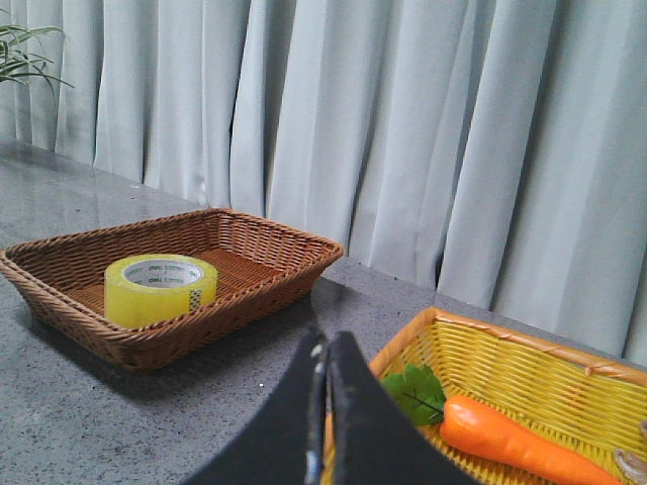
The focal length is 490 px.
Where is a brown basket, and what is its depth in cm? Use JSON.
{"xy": [268, 262], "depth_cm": 69.6}
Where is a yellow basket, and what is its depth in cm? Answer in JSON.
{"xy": [580, 399], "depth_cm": 43.5}
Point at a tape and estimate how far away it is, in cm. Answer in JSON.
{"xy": [169, 293], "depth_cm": 46.4}
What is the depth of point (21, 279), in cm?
45.2
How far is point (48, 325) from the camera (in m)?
0.50
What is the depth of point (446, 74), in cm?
64.5
